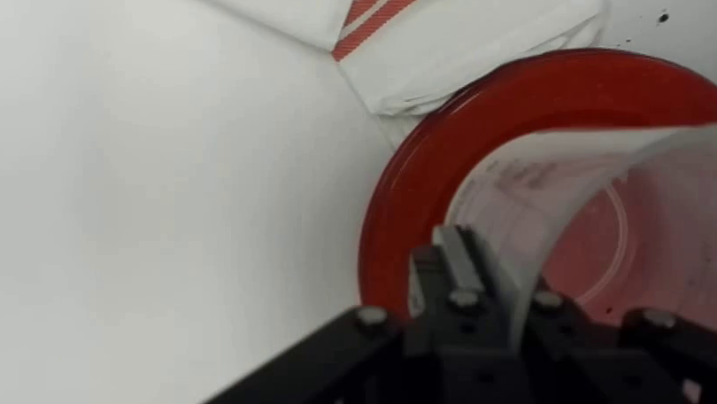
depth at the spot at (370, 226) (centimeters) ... 37.6
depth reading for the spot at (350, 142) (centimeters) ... 38.0
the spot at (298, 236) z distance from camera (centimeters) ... 39.4
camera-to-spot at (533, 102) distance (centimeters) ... 36.3
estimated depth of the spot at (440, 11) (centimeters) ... 35.8
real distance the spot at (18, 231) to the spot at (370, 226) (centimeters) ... 20.6
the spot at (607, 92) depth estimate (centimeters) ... 36.6
